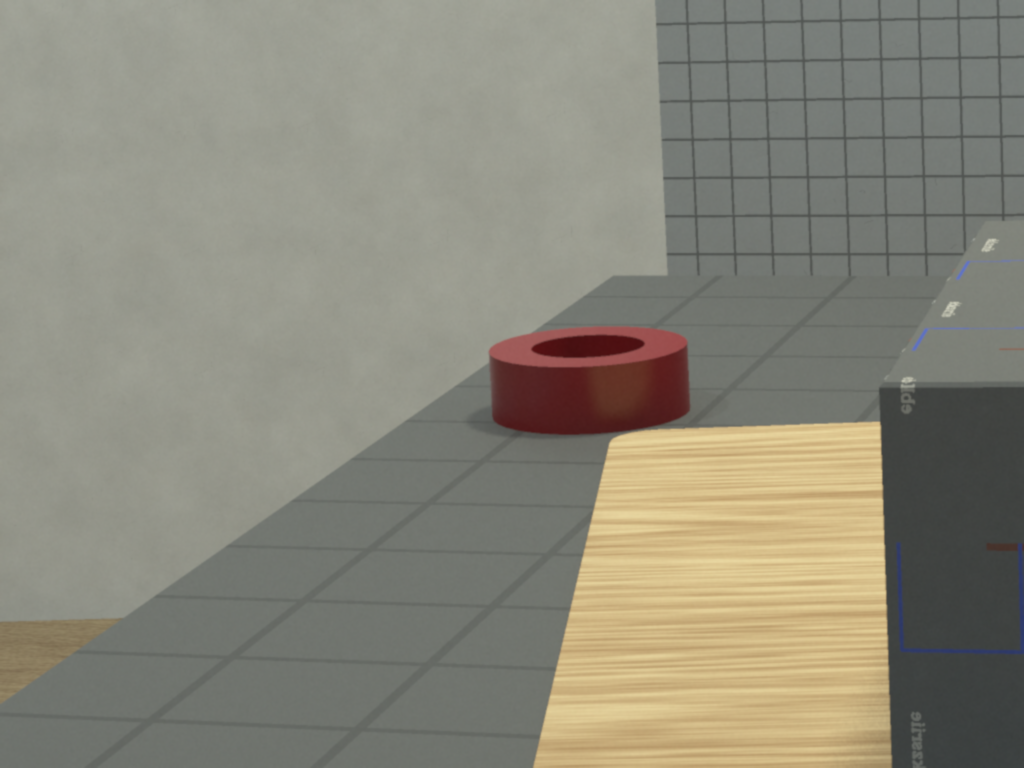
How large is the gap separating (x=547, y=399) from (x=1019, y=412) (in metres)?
0.371

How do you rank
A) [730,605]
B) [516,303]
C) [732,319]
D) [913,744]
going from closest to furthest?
1. [913,744]
2. [730,605]
3. [732,319]
4. [516,303]

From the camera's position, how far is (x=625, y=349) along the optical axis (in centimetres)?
100.7

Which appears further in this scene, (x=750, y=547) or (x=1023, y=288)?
(x=750, y=547)

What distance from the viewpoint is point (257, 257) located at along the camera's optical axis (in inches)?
122.81

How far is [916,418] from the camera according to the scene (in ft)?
2.017

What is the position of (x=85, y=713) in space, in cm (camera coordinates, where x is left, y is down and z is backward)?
(8.9, 6.9, -74.2)

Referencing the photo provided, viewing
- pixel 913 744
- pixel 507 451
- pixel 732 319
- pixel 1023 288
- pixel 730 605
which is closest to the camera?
pixel 913 744

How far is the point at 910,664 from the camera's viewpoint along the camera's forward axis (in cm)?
62.5

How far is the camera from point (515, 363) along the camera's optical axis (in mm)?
977

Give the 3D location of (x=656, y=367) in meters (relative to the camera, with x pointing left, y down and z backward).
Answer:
(-0.040, -0.005, -0.975)

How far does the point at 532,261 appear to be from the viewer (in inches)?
122.04

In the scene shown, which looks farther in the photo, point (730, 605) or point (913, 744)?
point (730, 605)

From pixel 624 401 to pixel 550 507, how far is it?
85mm

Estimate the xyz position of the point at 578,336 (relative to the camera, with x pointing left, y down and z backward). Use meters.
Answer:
(-0.019, -0.014, -1.011)

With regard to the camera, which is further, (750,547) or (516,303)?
(516,303)

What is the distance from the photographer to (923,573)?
620mm

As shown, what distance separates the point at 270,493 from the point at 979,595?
2563 millimetres

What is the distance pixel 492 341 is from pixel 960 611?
8.205ft

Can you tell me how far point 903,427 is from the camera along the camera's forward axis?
0.616 meters

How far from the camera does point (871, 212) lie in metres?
1.294

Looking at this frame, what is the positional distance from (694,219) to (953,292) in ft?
2.047

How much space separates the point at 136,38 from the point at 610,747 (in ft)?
8.028
